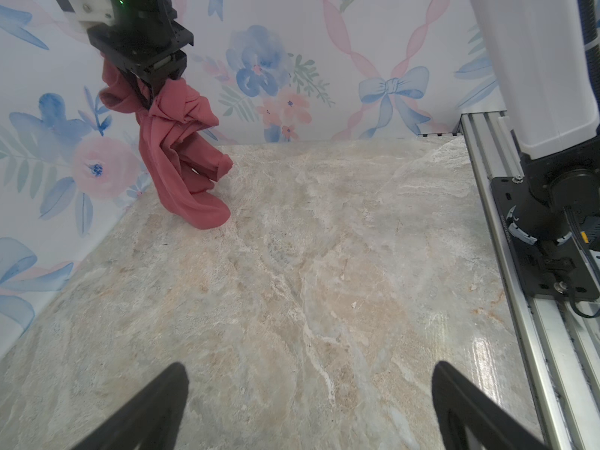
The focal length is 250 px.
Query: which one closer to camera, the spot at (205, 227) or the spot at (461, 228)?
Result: the spot at (461, 228)
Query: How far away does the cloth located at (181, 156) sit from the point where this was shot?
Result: approximately 45.4cm
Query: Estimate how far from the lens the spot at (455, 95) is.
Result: approximately 52.0cm
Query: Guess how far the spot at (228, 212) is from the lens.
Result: approximately 50.1cm
